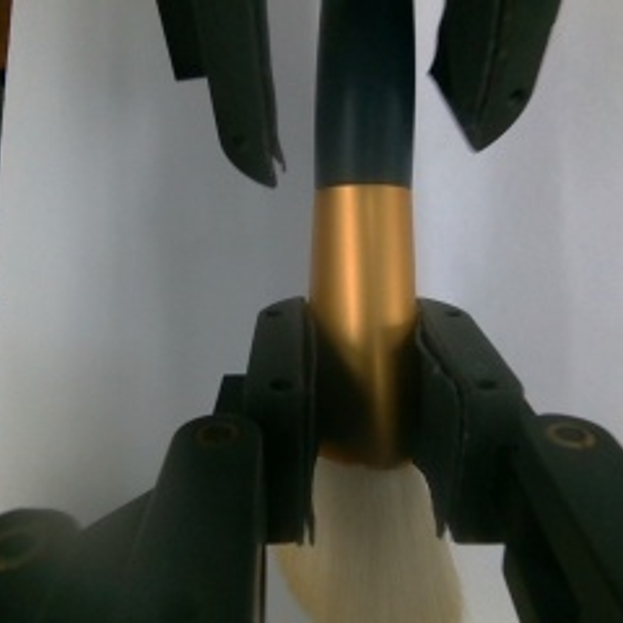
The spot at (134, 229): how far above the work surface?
0.0 centimetres
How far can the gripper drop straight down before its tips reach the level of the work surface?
6.1 centimetres
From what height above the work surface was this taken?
17.4 centimetres
